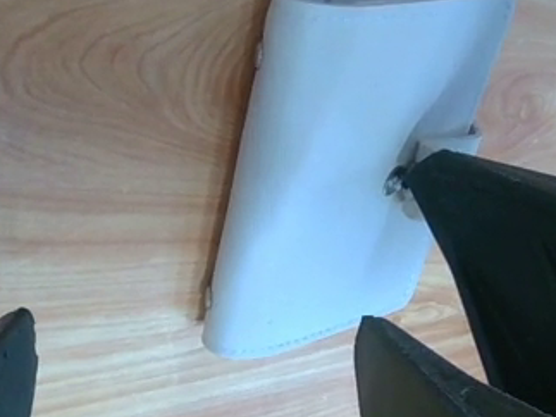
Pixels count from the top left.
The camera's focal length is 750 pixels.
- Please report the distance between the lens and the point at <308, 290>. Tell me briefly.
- The z-distance from the camera to the point at <308, 290> is 8.5in.
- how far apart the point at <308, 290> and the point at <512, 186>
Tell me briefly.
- The estimated distance from the point at <512, 186> to the point at <308, 290> is 2.5in.
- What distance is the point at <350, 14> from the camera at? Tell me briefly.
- The distance from the camera to the point at <350, 14> is 6.5in.
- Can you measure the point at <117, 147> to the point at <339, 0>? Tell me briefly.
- The point at <117, 147> and the point at <339, 0> are 2.4in apart.
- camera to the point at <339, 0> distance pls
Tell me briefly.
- The estimated depth of the point at <339, 0> from the camera is 6.9in.
